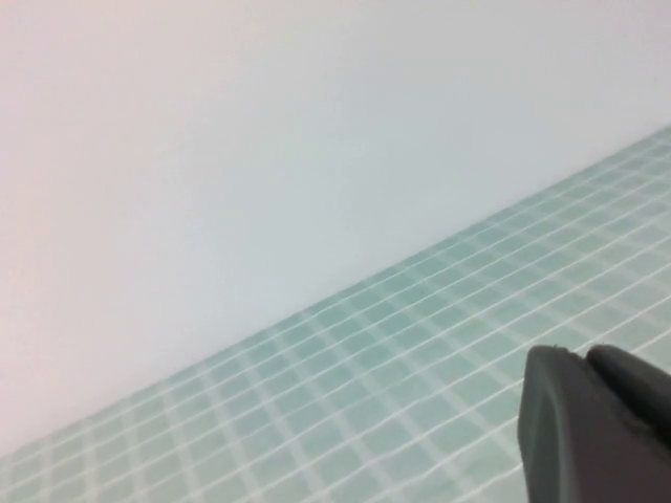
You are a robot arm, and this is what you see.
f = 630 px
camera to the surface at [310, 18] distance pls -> roughly 25.7 inches
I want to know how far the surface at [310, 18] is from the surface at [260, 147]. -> roughly 5.6 inches
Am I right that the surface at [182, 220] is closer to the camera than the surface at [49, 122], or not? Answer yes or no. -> no
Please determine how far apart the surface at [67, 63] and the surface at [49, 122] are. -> roughly 2.3 inches
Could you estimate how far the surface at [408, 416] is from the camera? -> roughly 22.0 inches
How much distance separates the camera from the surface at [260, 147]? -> roughly 27.2 inches
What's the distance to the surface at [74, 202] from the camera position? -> roughly 25.2 inches
